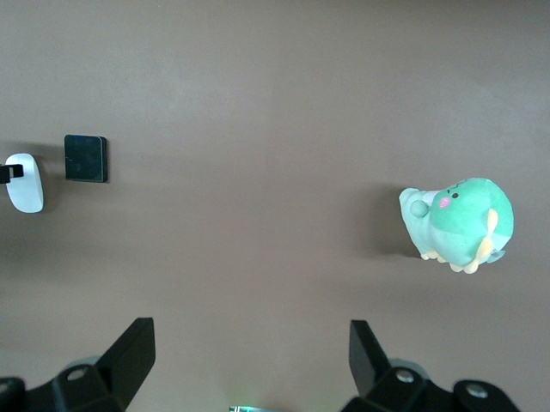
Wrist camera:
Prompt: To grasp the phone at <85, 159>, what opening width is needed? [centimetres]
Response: About 7.8 centimetres.

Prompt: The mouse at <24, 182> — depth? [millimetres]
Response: About 608 millimetres.

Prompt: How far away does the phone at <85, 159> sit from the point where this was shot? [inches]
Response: About 24.0 inches.

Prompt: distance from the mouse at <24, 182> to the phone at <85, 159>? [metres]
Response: About 0.121 metres.

